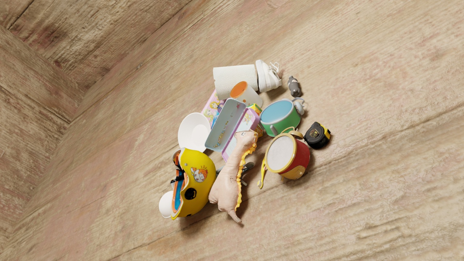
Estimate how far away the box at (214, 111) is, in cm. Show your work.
Edge pixels: (214, 89), (211, 128)
Actual size ≈ 16.8 cm
Apparent size = sqrt((214 - 211)^2 + (128 - 89)^2) = 39 px
Focal length ≈ 330 px
Distance from the camera = focal length * actual size / apparent size = 330 * 16.8 / 39 = 142.2 cm
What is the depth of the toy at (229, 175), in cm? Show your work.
Edge pixels: (251, 130), (235, 221)
Actual size ≈ 28.4 cm
Apparent size = sqrt((251 - 235)^2 + (221 - 130)^2) = 92 px
Distance from the camera = focal length * actual size / apparent size = 330 * 28.4 / 92 = 101.9 cm
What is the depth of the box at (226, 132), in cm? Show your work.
Edge pixels: (253, 108), (225, 161)
Actual size ≈ 20.4 cm
Apparent size = sqrt((253 - 225)^2 + (161 - 108)^2) = 60 px
Distance from the camera = focal length * actual size / apparent size = 330 * 20.4 / 60 = 112.2 cm
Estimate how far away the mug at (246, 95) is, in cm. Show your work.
Edge pixels: (232, 88), (262, 104)
Actual size ≈ 13.1 cm
Apparent size = sqrt((262 - 232)^2 + (104 - 88)^2) = 34 px
Distance from the camera = focal length * actual size / apparent size = 330 * 13.1 / 34 = 127.1 cm
